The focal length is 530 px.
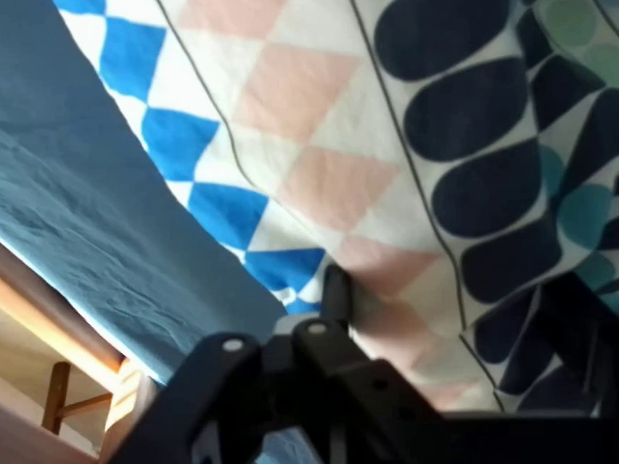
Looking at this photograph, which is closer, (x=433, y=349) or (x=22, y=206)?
(x=433, y=349)

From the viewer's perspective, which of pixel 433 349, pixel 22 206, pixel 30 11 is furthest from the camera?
pixel 22 206

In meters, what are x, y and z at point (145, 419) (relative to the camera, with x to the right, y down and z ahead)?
(-0.029, 0.033, 0.097)

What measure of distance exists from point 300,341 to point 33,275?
38.7 centimetres

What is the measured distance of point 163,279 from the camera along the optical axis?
376 mm

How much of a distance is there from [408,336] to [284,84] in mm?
75

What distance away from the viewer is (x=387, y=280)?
142 mm

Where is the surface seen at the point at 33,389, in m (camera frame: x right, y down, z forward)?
(-0.909, 0.524, 1.852)

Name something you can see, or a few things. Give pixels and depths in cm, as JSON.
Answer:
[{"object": "blue sheet", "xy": [64, 156], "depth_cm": 29.2}]

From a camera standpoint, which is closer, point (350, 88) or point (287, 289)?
point (350, 88)

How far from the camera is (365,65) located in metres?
0.114

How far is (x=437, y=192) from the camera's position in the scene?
0.124 m

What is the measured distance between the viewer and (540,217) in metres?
0.134

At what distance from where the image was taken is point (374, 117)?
0.393 ft

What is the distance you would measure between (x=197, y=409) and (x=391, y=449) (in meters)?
0.037

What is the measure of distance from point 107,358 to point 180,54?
465mm

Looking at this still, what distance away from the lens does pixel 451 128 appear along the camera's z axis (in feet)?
0.382

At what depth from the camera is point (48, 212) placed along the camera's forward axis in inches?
12.96
